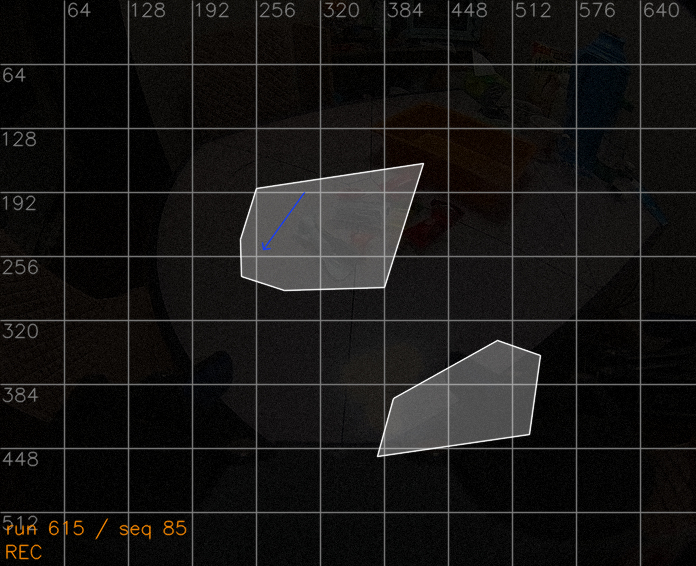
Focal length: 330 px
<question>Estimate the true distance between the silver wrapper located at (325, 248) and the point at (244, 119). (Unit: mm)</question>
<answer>around 1079 mm</answer>
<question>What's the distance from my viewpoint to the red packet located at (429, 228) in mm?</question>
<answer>around 432 mm</answer>
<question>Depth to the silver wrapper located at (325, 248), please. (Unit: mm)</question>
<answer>around 429 mm</answer>
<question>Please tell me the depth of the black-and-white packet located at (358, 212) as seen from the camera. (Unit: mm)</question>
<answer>around 465 mm</answer>
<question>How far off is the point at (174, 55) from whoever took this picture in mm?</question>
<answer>around 1055 mm</answer>
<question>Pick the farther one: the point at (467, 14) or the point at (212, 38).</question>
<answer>the point at (467, 14)</answer>
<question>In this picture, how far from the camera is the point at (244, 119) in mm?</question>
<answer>around 1223 mm</answer>
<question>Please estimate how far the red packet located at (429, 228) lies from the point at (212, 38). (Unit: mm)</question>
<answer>around 1166 mm</answer>
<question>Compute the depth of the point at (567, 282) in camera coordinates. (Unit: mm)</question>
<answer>around 397 mm</answer>
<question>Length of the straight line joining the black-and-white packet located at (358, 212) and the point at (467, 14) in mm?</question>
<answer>around 1469 mm</answer>
